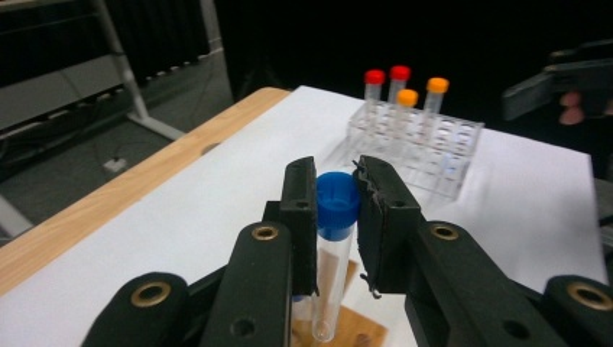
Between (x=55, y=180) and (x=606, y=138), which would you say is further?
(x=55, y=180)

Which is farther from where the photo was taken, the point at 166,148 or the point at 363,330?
the point at 166,148

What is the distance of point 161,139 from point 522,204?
1.653 metres

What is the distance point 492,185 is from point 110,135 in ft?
6.060

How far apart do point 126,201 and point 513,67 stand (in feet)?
3.084

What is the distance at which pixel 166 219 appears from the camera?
379 millimetres

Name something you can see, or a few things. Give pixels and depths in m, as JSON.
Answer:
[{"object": "held tube", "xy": [333, 250], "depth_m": 0.103}]

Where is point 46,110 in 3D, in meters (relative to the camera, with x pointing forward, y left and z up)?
(1.416, 1.181, 0.289)

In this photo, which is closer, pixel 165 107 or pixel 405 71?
pixel 405 71

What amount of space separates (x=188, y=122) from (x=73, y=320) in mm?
1626

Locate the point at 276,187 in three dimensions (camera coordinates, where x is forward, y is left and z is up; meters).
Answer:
(0.420, 0.040, -0.017)

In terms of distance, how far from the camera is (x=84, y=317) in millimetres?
286

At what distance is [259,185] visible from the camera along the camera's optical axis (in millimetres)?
423

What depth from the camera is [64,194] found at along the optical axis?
1.344m

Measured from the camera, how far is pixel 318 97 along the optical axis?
62.3 cm

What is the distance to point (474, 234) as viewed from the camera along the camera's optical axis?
35.1 centimetres

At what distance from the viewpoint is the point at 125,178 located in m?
0.469

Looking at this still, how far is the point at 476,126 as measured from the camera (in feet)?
1.290
